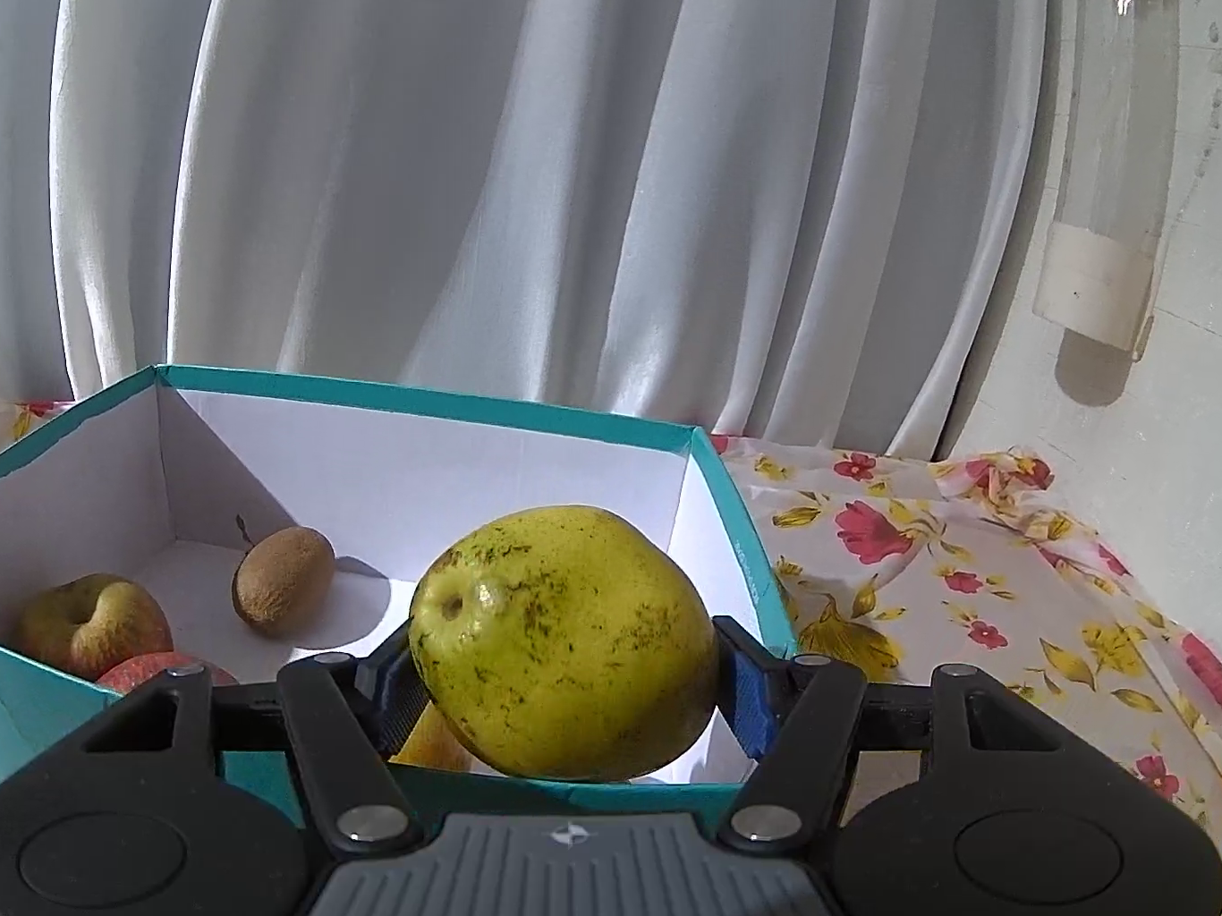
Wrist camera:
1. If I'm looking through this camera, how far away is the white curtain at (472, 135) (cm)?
About 43.8 centimeters.
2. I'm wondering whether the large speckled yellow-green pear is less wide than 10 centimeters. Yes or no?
Yes.
